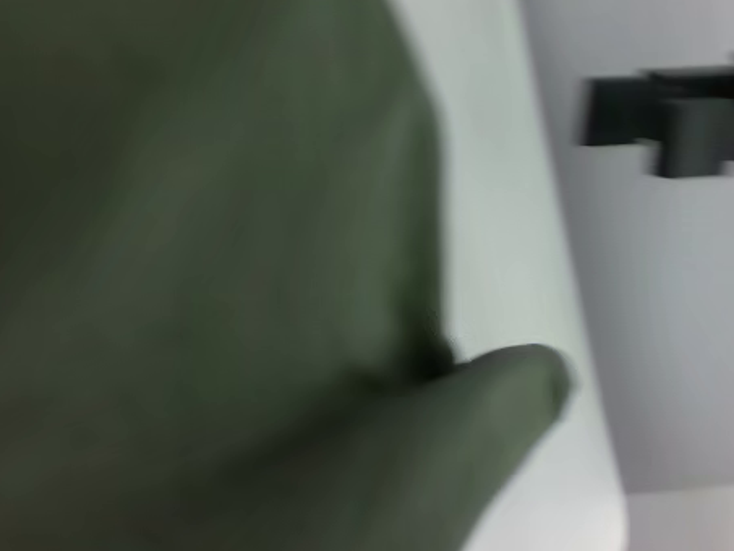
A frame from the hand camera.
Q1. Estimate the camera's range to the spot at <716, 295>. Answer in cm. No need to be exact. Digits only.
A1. 67

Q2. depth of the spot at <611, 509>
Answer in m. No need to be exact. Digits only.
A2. 0.66

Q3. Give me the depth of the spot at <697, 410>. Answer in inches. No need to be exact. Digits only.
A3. 27

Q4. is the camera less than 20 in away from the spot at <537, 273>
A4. no

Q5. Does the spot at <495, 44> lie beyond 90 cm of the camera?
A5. no

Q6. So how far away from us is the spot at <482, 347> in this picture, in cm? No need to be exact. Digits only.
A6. 49

